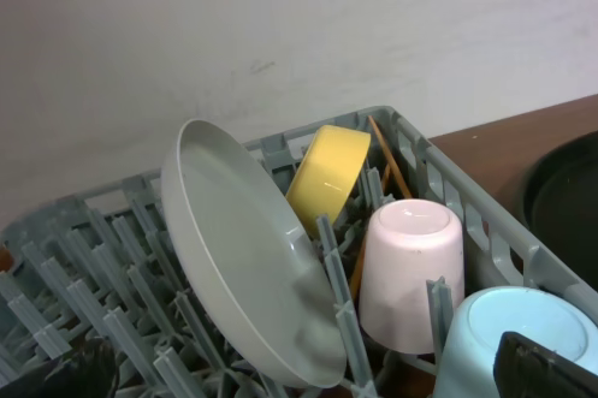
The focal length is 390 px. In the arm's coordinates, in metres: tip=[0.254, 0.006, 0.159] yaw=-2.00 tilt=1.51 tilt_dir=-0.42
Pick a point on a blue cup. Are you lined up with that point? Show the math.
Blue cup: pixel (474, 369)
Spot straight below the gripper: below the picture
Gap right in the picture ≈ 0.050 m
Gap up in the picture ≈ 0.036 m
Picture right, in the arm's axes = (cos(yaw), sin(yaw)) = (cos(-2.00), sin(-2.00)) = (-0.416, -0.909)
Picture up, in the arm's axes = (-sin(yaw), cos(yaw)) = (0.909, -0.416)
Move = gap right × picture right + gap up × picture up = 0.050 × (-0.416, -0.909) + 0.036 × (0.909, -0.416) = (0.012, -0.060) m
Goal = tip + move = (0.254, 0.006) + (0.012, -0.060) = (0.266, -0.054) m
Length of the move = √(0.012² + (-0.060)²) = 0.061 m
Lined up (within 0.02 m)? 0.061 ≥ 0.02, so no
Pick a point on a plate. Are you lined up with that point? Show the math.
Plate: pixel (243, 265)
Spot straight below the gripper: below the picture
Gap right in the picture ≈ -0.066 m
Gap up in the picture ≈ 0.156 m
Picture right, in the arm's axes = (cos(yaw), sin(yaw)) = (cos(-2.00), sin(-2.00)) = (-0.416, -0.909)
Picture up, in the arm's axes = (-sin(yaw), cos(yaw)) = (0.909, -0.416)
Move = gap right × picture right + gap up × picture up = -0.066 × (-0.416, -0.909) + 0.156 × (0.909, -0.416) = (0.169, -0.005) m
Goal = tip + move = (0.254, 0.006) + (0.169, -0.005) = (0.423, 0.001) m
Length of the move = √(0.169² + (-0.005)²) = 0.169 m
Lined up (within 0.02 m)? 0.169 ≥ 0.02, so no
